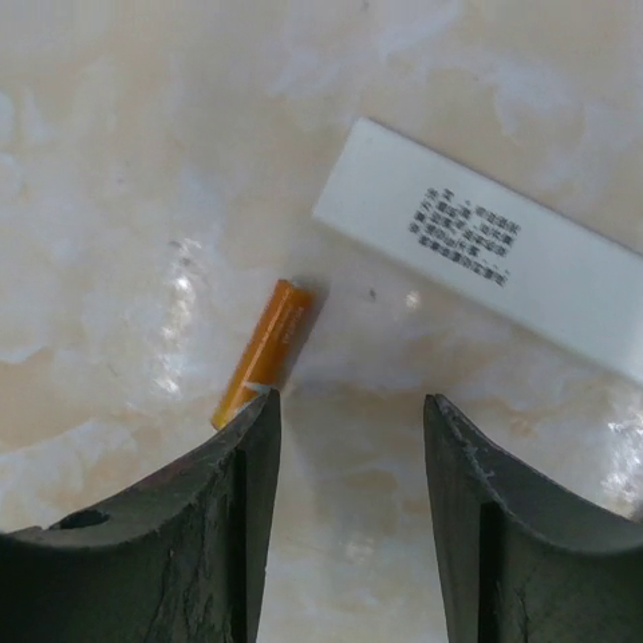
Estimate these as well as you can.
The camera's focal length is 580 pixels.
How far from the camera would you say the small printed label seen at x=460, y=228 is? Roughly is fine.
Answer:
approximately 145 millimeters
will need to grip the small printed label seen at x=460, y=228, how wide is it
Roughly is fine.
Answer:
approximately 15 millimeters
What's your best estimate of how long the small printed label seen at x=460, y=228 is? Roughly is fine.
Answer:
approximately 25 millimeters
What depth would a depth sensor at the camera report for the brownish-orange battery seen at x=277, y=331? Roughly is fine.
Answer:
approximately 149 millimeters
